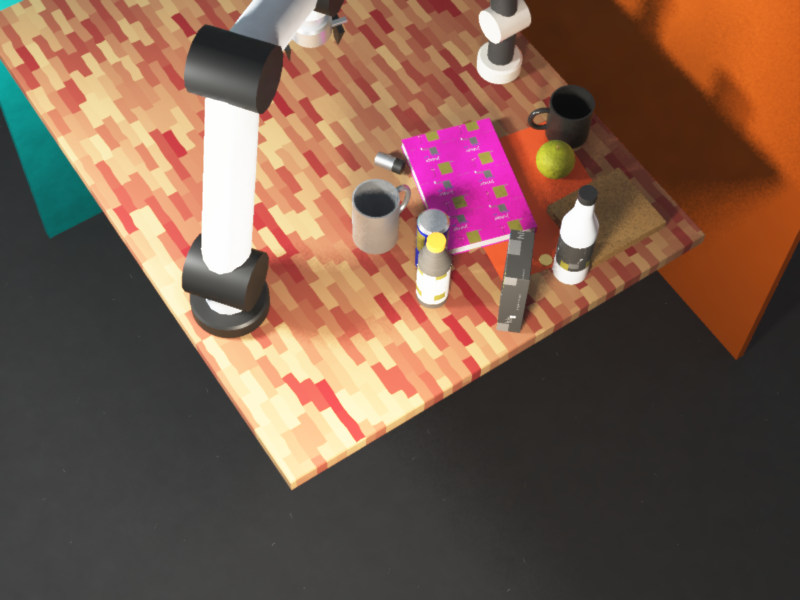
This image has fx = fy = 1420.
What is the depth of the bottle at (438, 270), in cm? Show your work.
True size ≈ 5.3 cm
Edge pixels: (417, 269), (450, 271)
Size in the image = √((450 - 417)² + (271 - 269)²) = 33 px
Distance from the camera = focal length · true size / size in the image = 1420 · 5.3 / 33 = 228.1 cm
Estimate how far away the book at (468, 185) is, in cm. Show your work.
True size ≈ 17.1 cm
Edge pixels: (424, 203), (511, 169)
Size in the image = √((511 - 424)² + (203 - 169)²) = 93 px
Distance from the camera = focal length · true size / size in the image = 1420 · 17.1 / 93 = 261.1 cm
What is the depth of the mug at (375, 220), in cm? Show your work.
True size ≈ 13.0 cm
Edge pixels: (369, 253), (384, 180)
Size in the image = √((384 - 369)² + (253 - 180)²) = 75 px
Distance from the camera = focal length · true size / size in the image = 1420 · 13.0 / 75 = 246.1 cm
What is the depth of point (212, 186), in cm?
212.6
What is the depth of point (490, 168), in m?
2.507
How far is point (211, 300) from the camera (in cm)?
228.9
